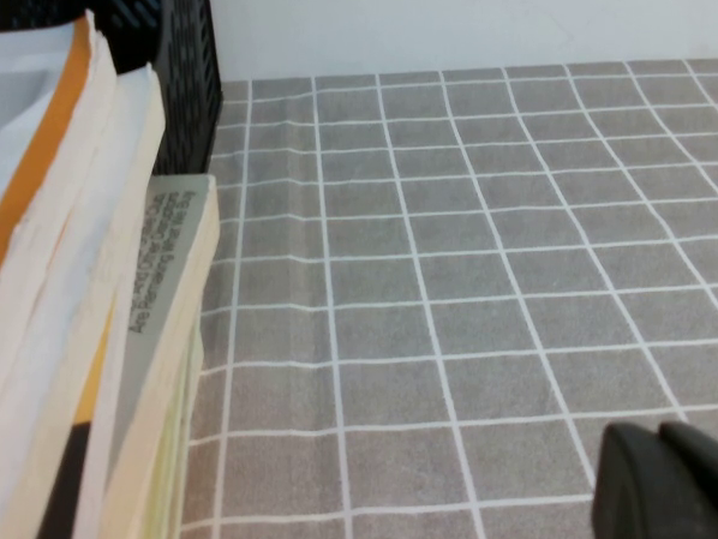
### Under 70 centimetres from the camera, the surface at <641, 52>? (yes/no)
Yes.

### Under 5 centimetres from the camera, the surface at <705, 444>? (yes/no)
No.

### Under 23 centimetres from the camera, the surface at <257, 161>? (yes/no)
No.

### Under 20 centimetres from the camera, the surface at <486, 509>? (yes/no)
No.

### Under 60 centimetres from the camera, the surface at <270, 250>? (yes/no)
Yes.

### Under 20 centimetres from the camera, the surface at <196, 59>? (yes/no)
No.

